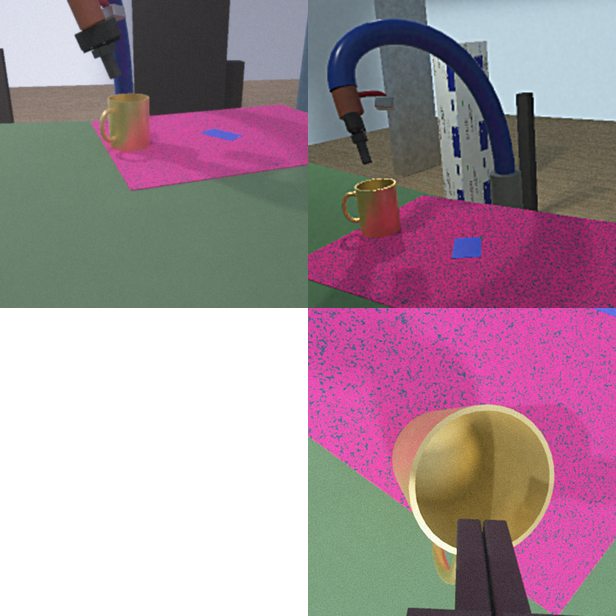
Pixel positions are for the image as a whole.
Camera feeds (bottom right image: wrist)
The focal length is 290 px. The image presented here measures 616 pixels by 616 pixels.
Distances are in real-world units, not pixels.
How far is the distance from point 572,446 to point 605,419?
4.6 cm

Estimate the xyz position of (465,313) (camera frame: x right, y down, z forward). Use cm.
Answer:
(0.3, -12.7, 25.1)

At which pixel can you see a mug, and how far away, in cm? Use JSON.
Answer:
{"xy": [473, 473], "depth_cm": 27.0}

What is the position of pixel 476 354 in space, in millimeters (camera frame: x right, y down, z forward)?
(12, -94, 259)

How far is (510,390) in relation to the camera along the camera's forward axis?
0.274m

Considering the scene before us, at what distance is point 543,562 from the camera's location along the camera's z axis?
0.313 metres

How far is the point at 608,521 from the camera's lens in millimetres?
333

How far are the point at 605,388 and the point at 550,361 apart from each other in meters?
0.071

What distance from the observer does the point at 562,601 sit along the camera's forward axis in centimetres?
32.8

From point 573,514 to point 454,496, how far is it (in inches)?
5.35

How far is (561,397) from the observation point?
0.958 feet

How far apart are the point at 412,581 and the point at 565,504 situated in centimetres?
17.4

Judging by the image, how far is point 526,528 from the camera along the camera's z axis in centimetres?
17.8

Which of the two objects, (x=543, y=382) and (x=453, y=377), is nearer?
(x=453, y=377)

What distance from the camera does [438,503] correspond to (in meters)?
0.263

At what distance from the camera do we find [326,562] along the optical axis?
0.245 meters
